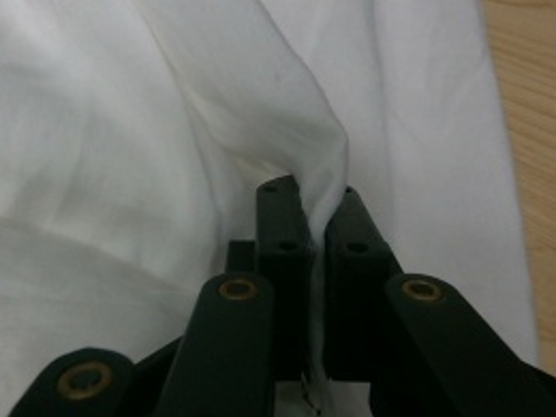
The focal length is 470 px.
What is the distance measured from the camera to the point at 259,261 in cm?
7.7

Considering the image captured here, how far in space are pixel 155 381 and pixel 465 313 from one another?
0.044 m

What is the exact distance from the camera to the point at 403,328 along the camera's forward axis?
65mm

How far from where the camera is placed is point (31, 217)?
107 millimetres

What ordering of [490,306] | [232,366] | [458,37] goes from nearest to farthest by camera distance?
[232,366] < [490,306] < [458,37]

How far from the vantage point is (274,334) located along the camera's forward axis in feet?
0.217

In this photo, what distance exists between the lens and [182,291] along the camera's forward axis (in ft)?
0.334

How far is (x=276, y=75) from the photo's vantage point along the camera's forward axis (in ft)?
0.391

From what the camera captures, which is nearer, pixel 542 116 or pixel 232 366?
pixel 232 366

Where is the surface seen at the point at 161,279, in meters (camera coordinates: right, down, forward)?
(-0.026, 0.016, 0.104)

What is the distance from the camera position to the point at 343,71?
0.129m

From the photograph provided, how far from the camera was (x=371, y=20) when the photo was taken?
0.457ft

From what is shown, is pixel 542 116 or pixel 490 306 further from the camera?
pixel 542 116

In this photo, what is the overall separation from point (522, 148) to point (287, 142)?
0.233ft

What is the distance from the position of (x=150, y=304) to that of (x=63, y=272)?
2.1 centimetres

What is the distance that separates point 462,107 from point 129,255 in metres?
0.095

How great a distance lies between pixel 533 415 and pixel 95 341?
0.079m

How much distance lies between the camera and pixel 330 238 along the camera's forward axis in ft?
0.267

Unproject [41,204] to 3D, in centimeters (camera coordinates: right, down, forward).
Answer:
(-5.7, -0.1, 10.8)

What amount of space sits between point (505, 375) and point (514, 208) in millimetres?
70

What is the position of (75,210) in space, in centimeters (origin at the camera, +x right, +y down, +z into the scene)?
(-4.9, 0.1, 10.9)

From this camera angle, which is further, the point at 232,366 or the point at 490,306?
the point at 490,306

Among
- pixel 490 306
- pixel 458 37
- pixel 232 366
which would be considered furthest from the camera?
pixel 458 37
